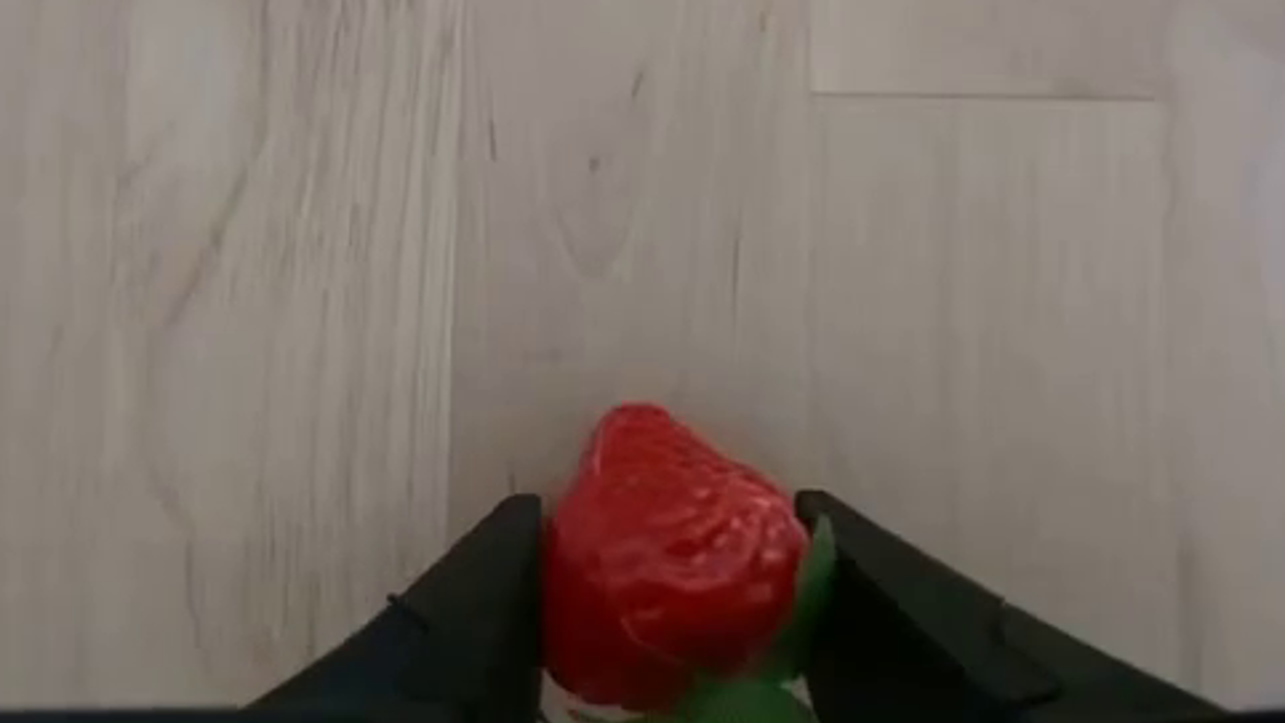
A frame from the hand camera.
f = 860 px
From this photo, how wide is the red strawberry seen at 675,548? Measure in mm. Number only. 26
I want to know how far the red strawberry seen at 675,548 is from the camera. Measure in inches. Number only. 3
